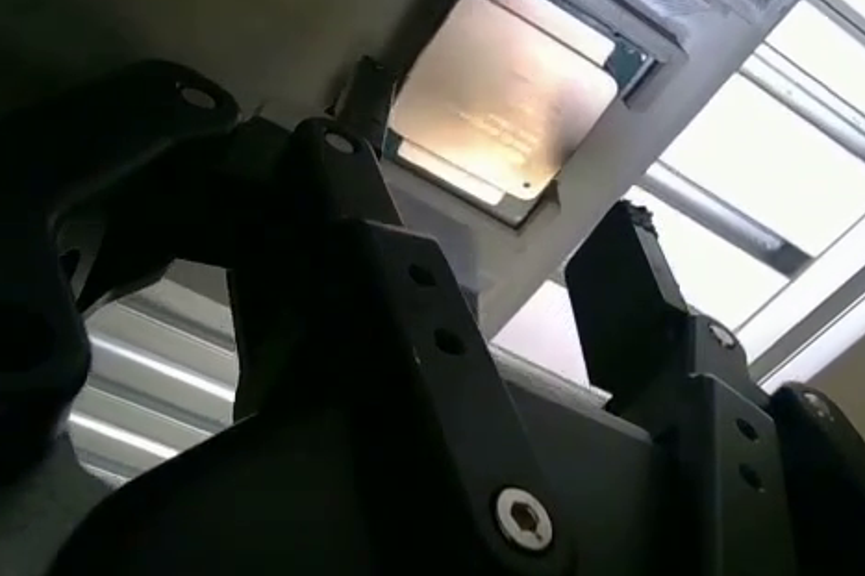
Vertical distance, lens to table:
163mm
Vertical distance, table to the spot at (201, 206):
81mm
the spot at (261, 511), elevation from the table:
127mm
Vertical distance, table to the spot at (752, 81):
0mm
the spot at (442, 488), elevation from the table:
126mm
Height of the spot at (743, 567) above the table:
127mm
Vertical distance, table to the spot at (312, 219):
85mm
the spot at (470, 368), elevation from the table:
111mm
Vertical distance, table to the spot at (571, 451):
112mm
